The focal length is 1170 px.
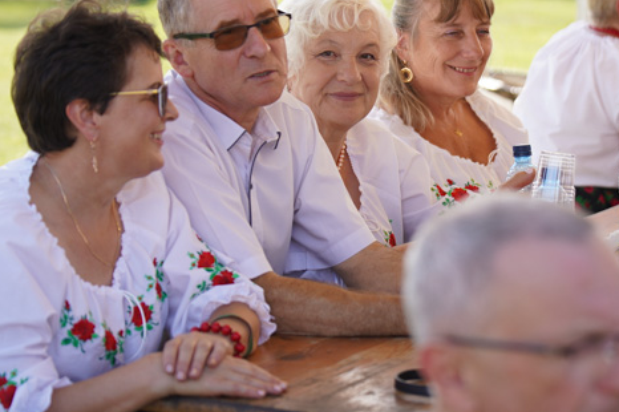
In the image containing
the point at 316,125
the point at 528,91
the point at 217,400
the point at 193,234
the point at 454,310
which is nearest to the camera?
the point at 454,310

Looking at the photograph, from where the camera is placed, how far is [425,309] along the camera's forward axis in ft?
4.87

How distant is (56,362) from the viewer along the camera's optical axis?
243cm

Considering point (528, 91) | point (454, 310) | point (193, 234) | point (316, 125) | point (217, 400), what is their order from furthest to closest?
point (528, 91) → point (316, 125) → point (193, 234) → point (217, 400) → point (454, 310)

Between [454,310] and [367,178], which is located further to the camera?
[367,178]

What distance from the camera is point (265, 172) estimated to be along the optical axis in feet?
10.1

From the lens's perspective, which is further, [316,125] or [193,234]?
[316,125]

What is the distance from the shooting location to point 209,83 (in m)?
3.00

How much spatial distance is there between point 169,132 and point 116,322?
22.7 inches

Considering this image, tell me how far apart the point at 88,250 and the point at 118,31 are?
48 centimetres

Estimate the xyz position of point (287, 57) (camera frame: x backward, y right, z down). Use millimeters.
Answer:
(-3366, -63, -427)

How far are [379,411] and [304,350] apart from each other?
0.46 metres

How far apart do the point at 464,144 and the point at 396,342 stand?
1459 millimetres

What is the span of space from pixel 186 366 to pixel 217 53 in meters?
0.94

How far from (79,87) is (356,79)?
1.14 m

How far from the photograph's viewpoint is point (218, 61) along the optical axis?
296 centimetres

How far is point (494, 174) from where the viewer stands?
399 cm

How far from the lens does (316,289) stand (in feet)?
9.21

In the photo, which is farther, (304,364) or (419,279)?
(304,364)

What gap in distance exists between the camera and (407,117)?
3918 mm

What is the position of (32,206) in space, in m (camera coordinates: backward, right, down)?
(-2.45, -0.57, 0.00)

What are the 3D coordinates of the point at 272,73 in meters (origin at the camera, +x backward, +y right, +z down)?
(-2.99, -0.09, -0.34)

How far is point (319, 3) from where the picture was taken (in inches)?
135
